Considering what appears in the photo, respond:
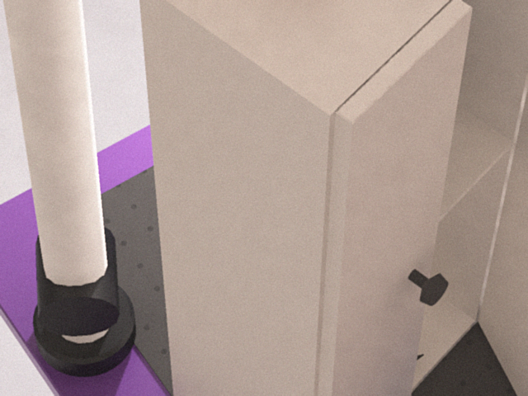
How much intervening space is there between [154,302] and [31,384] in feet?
2.88

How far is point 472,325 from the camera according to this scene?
1789 mm

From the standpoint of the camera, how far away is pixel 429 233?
1434 mm

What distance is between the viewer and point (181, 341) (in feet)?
5.33

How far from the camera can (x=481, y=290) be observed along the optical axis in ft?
5.70

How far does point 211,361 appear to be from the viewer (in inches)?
63.24

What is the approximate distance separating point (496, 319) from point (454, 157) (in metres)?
0.27

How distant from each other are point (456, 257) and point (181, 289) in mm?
314

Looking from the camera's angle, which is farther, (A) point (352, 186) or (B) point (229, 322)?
(B) point (229, 322)

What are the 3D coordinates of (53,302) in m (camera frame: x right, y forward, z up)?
(-0.190, 1.646, -0.094)

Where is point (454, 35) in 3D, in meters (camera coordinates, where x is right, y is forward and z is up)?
(0.127, 1.212, 0.108)

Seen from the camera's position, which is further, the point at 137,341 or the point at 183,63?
the point at 137,341

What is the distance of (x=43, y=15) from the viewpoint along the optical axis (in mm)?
1319

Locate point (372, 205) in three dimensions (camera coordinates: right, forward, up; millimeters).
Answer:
(76, 1283, -6)

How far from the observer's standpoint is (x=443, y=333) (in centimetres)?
177.8

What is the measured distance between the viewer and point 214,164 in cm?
132.8

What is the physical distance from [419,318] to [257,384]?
0.15 meters

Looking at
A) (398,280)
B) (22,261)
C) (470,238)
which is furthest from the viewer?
(22,261)

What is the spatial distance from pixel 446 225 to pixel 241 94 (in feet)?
1.70

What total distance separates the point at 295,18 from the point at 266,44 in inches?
1.14

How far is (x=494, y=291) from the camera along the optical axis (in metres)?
1.71

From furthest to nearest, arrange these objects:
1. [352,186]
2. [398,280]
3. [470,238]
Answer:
[470,238]
[398,280]
[352,186]

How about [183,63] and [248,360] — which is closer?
[183,63]
